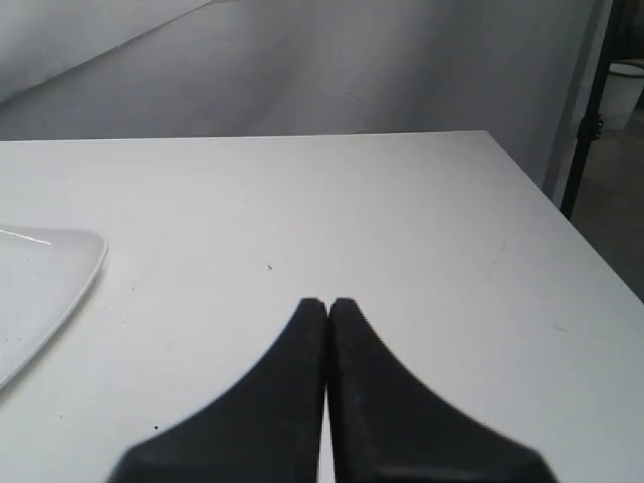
How far does the camera sit from the surface at (565,425) (centimeters)? Roughly is fine. Say it as you would aloud. Answer: Thirty-one centimetres.
Order the surface at (129,135) and the plate at (40,277) by distance to the camera: which is closest? Answer: The plate at (40,277).
Next, the distance between the surface at (129,135) and the surface at (169,454). Give it in centimeters. Roughly is fine. Say it as you would aloud. Answer: Ninety-three centimetres.
Estimate the distance from the camera to the surface at (351,263). Give it in centimeters. Roughly is fine. Say it as you would aloud. Answer: Forty-four centimetres.
Which of the two, the surface at (477,133) or the surface at (617,27), is further from the camera? Answer: The surface at (617,27).
Which is further into the scene, the surface at (169,454) or the surface at (261,18)? Answer: The surface at (261,18).
